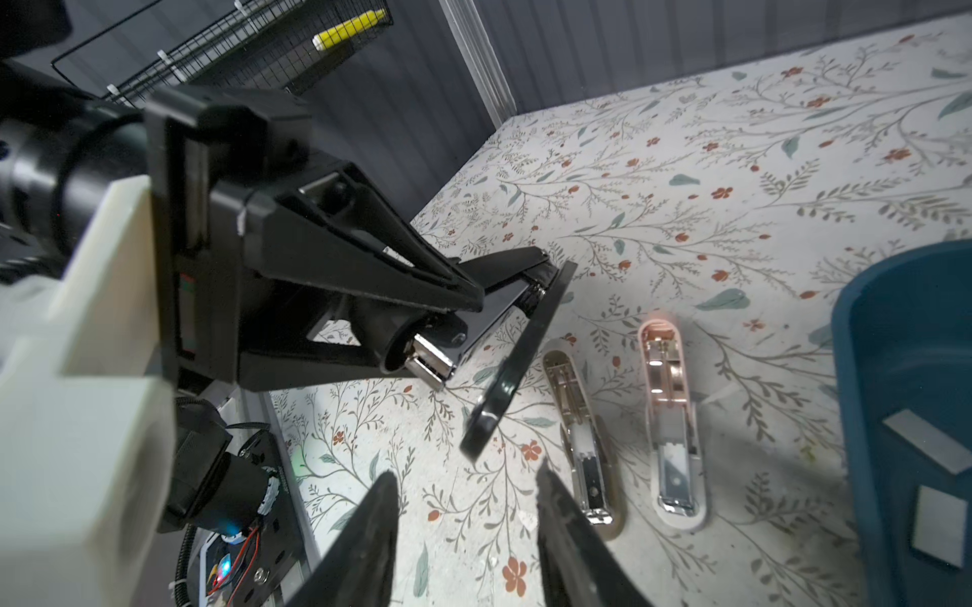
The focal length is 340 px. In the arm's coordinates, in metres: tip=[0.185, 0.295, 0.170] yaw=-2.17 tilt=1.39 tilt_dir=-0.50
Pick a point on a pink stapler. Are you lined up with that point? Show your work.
Pink stapler: pixel (671, 415)
Spot straight below the gripper: below the image
Offset right in the image ~ 0.069 m
Offset up in the image ~ 0.075 m
Image right, in the arm's axes = (cos(yaw), sin(yaw)) = (cos(-2.17), sin(-2.17)) = (-0.564, -0.826)
Image up, in the arm's axes = (-sin(yaw), cos(yaw)) = (0.826, -0.564)
Move = offset right * image right + offset up * image up = 0.069 * (-0.564, -0.826) + 0.075 * (0.826, -0.564) = (0.023, -0.099) m
Target = tip + move = (0.185, 0.295) + (0.023, -0.099) = (0.208, 0.196) m
Length of the move = sqrt(0.023**2 + (-0.099)**2) = 0.102 m
Lined up (within 0.02 m)? 0.102 >= 0.02, so no
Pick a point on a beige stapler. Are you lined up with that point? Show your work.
Beige stapler: pixel (581, 446)
Spot straight below the gripper: below the image
Offset right in the image ~ 0.011 m
Offset up in the image ~ 0.074 m
Image right, in the arm's axes = (cos(yaw), sin(yaw)) = (cos(-2.17), sin(-2.17)) = (-0.564, -0.826)
Image up, in the arm's axes = (-sin(yaw), cos(yaw)) = (0.826, -0.564)
Move = offset right * image right + offset up * image up = 0.011 * (-0.564, -0.826) + 0.074 * (0.826, -0.564) = (0.055, -0.051) m
Target = tip + move = (0.185, 0.295) + (0.055, -0.051) = (0.240, 0.244) m
Length of the move = sqrt(0.055**2 + (-0.051)**2) = 0.075 m
Lined up (within 0.02 m)? 0.075 >= 0.02, so no
